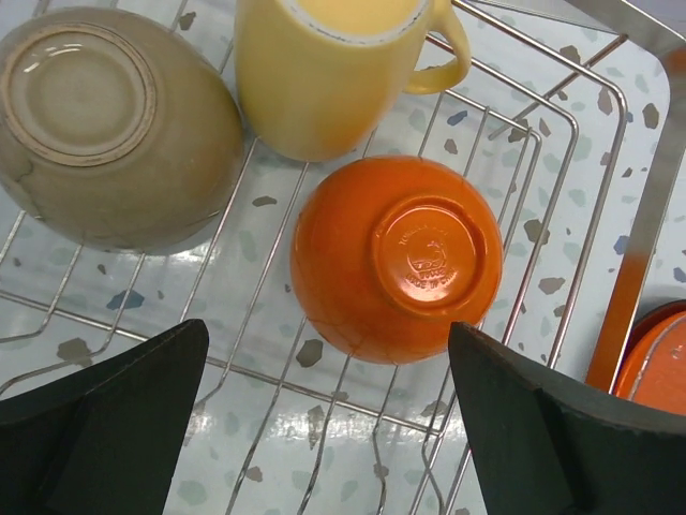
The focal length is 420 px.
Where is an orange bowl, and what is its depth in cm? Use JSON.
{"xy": [397, 251], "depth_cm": 18.2}
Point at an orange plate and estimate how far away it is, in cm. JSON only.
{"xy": [651, 381], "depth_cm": 27.9}
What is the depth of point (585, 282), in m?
0.295
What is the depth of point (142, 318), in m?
0.236
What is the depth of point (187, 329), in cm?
13.1
